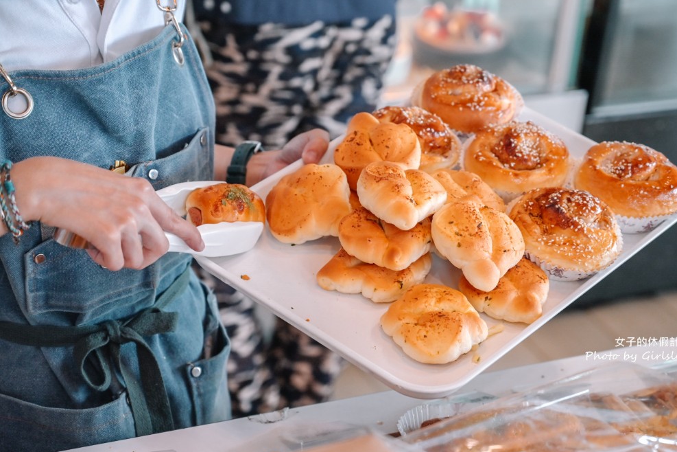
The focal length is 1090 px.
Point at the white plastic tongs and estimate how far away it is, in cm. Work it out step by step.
Location: (208, 233)
Opposite edges: (56, 229), (261, 229)
Apparent size = 261 − 56 = 205 px
True size ≈ 18.4 cm
Depth = focal length × true size ÷ apparent size = 1090 × 18.4 ÷ 205 = 97.8 cm
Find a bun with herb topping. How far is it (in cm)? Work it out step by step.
Location: (309, 204)
Opposite edges: (270, 231), (345, 176)
Apparent size = √((345 − 270)² + (231 − 176)²) = 93 px
True size ≈ 8.7 cm
Depth = focal length × true size ÷ apparent size = 1090 × 8.7 ÷ 93 = 102.0 cm
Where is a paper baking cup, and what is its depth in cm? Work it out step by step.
Location: (569, 272)
Opposite edges: (528, 258), (616, 260)
Apparent size = √((616 − 528)² + (260 − 258)²) = 88 px
True size ≈ 8.0 cm
Depth = focal length × true size ÷ apparent size = 1090 × 8.0 ÷ 88 = 99.1 cm
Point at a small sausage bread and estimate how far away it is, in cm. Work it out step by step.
Location: (224, 205)
Opposite edges: (184, 205), (264, 205)
Apparent size = 264 − 184 = 80 px
True size ≈ 7.2 cm
Depth = focal length × true size ÷ apparent size = 1090 × 7.2 ÷ 80 = 98.1 cm
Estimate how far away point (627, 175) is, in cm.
107.9
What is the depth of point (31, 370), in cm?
104.0
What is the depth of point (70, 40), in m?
0.976
